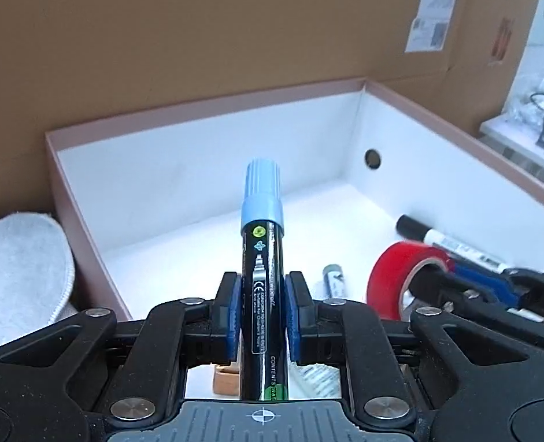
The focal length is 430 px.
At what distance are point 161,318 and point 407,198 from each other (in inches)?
14.06

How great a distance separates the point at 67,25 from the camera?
21.5 centimetres

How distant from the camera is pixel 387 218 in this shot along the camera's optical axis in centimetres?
43.1

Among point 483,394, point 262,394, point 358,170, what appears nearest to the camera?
point 483,394

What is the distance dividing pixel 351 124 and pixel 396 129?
0.168 feet

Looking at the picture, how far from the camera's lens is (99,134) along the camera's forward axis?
0.880 ft

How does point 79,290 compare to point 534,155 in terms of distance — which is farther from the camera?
point 534,155

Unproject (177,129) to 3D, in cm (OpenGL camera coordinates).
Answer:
(-6.9, 6.7, -30.8)

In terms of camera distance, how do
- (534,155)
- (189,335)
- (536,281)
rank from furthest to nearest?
(534,155) → (536,281) → (189,335)

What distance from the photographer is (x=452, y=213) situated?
14.68 inches

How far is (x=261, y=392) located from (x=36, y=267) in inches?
6.57

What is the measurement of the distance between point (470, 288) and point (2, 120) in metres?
0.278

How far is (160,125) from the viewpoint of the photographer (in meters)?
0.297

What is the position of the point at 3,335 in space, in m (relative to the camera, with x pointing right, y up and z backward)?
(-0.130, -0.059, -0.177)

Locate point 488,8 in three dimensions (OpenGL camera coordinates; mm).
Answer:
(301, 283, -487)

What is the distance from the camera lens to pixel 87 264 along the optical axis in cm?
21.3

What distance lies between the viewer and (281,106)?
359 millimetres

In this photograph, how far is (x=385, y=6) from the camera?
366mm

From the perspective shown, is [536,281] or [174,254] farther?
[174,254]

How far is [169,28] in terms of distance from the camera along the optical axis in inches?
10.18

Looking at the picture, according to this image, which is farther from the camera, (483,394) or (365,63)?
(365,63)

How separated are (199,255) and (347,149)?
19.8cm

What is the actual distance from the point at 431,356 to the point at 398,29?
0.397m
